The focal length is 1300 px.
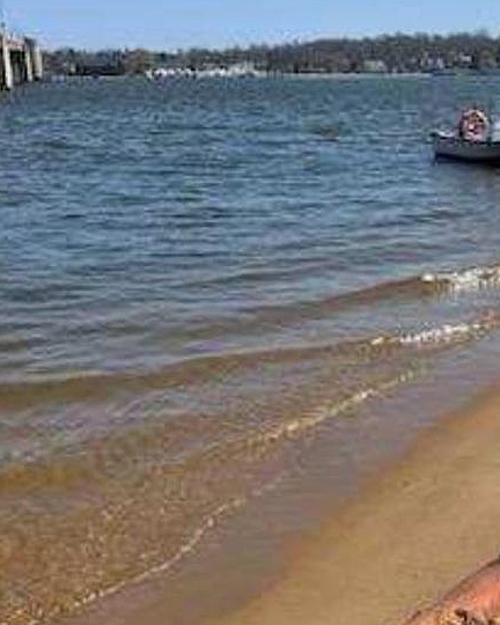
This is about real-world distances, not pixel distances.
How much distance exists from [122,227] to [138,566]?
1806cm

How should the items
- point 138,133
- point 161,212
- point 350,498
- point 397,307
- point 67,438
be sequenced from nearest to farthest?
point 350,498, point 67,438, point 397,307, point 161,212, point 138,133

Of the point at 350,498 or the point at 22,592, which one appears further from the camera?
the point at 350,498

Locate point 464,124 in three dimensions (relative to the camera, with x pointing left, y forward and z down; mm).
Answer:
(-6459, 38778, -5666)

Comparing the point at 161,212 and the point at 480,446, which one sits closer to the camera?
the point at 480,446

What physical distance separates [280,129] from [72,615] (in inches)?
2533

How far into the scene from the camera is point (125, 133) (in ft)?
217

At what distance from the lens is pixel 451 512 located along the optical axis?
323 inches

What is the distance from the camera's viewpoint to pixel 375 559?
295 inches

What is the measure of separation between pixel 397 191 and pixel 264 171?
812 cm

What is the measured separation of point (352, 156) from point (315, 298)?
30.2 metres

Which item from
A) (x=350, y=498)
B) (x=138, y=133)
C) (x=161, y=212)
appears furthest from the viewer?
(x=138, y=133)

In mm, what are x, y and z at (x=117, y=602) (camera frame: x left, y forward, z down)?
(720, 7177, 1583)

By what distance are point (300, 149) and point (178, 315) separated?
36.5 m

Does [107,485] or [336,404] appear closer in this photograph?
[107,485]

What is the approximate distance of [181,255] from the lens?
21144 mm

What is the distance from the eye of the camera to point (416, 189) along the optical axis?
33023 mm

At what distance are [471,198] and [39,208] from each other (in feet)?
32.4

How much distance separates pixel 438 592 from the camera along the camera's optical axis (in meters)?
6.89

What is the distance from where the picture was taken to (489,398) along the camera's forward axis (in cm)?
1123

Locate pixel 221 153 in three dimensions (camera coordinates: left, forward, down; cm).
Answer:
(105, 4925, -600)

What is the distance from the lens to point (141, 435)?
10281 millimetres

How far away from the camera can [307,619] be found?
6696 millimetres
